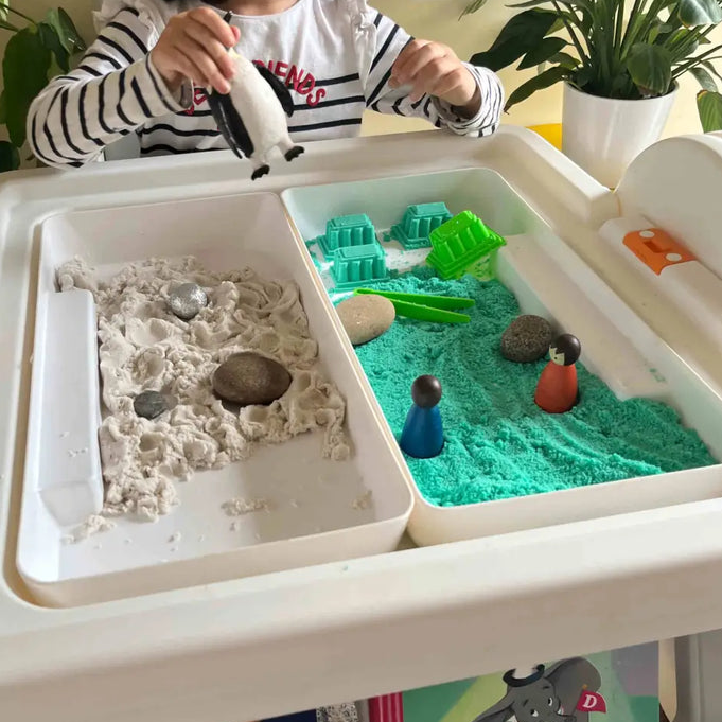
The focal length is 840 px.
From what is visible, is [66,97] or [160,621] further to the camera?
[66,97]

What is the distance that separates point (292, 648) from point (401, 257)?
52cm

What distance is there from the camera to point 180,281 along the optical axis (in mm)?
807

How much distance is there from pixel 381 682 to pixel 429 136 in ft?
2.27

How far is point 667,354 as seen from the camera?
63 cm

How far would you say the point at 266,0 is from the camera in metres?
1.03

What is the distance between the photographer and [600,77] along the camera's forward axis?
1258 mm

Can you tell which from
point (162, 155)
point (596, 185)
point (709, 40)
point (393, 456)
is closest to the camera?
point (393, 456)

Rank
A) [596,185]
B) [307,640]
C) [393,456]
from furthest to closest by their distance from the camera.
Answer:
[596,185] > [393,456] > [307,640]

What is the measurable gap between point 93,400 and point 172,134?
1.74 ft

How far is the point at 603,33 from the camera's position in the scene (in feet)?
4.02

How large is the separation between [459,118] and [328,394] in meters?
0.47

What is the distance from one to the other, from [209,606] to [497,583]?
144 mm

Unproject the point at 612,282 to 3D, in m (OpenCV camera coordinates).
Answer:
(0.22, -0.07, 0.72)

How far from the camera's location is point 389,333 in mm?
731

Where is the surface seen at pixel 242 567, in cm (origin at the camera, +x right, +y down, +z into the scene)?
(-6, 11, 46)

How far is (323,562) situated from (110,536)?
0.16 m

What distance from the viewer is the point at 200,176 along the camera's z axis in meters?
0.90

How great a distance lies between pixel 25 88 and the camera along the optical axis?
113 cm

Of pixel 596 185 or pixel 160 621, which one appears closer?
pixel 160 621

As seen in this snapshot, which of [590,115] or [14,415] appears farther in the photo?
[590,115]

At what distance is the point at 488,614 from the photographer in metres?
0.42

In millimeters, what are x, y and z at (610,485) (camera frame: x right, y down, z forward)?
(145, 72, 489)
